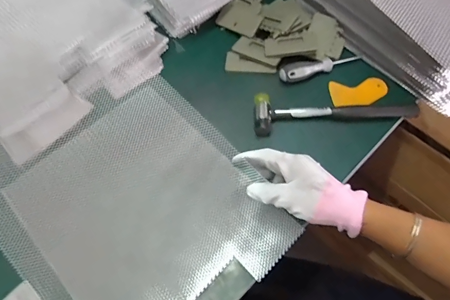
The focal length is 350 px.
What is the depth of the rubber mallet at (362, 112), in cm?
52.6
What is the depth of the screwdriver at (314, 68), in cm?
56.2
